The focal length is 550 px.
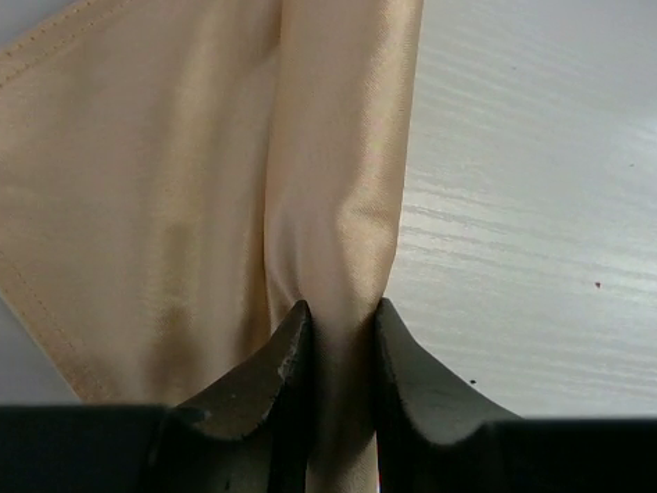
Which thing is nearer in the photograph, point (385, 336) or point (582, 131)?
point (385, 336)

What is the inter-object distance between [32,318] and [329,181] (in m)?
0.082

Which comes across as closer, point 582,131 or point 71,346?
point 71,346

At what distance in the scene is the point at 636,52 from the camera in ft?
0.625

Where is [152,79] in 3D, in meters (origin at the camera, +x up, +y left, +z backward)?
(0.045, 0.048, -0.148)

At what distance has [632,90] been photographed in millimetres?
189

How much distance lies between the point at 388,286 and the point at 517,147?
0.209ft

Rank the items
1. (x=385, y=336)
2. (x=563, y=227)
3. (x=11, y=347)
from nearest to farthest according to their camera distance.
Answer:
(x=385, y=336)
(x=11, y=347)
(x=563, y=227)

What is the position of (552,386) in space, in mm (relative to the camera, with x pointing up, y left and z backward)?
(-46, -73, -176)

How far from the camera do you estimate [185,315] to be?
5.67 inches

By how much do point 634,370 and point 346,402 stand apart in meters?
0.118

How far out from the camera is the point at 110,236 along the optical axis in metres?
0.141

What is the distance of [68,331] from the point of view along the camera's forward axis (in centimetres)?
13.9

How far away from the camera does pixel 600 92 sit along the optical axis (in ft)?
0.609

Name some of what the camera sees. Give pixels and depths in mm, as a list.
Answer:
- napkin (346, 118): 137 mm

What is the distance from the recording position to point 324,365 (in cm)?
12.7

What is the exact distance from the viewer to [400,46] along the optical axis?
142 millimetres

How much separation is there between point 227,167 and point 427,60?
0.072 m
